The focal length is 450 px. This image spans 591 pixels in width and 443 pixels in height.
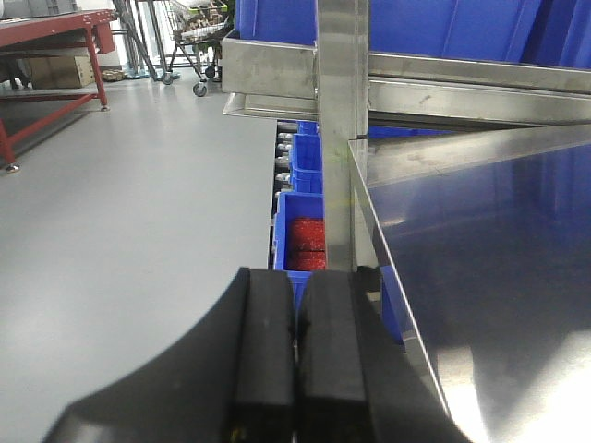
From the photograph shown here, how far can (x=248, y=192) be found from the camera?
217.2 centimetres

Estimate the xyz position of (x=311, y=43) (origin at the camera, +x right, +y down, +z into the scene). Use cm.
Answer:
(3.9, -23.8, 69.2)

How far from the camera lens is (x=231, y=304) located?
10.0cm

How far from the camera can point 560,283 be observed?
12.63 inches

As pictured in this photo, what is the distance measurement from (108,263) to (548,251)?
1.572 m

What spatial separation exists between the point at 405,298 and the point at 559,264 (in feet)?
0.402

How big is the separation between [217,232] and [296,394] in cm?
179.5

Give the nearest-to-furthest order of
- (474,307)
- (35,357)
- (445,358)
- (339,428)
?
(339,428), (445,358), (474,307), (35,357)

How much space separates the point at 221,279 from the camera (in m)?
1.571

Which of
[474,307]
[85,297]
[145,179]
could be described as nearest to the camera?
[474,307]

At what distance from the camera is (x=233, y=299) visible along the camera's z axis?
0.102m

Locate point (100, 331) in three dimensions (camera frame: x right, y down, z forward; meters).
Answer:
(-0.545, 0.384, 1.349)

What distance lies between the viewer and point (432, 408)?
0.235 ft

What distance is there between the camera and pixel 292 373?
0.265 feet

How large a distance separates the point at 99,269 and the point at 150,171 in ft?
3.014

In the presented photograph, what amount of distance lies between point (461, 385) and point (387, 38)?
1.859 feet

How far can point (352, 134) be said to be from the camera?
617 mm

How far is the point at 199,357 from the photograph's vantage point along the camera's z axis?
80 millimetres

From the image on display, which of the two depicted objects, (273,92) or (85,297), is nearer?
(273,92)

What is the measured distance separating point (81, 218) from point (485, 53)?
5.855 ft

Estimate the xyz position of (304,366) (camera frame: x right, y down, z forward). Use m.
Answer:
(0.003, 0.030, 0.082)

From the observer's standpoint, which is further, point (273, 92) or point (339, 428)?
point (273, 92)

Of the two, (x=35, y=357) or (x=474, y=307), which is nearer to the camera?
(x=474, y=307)
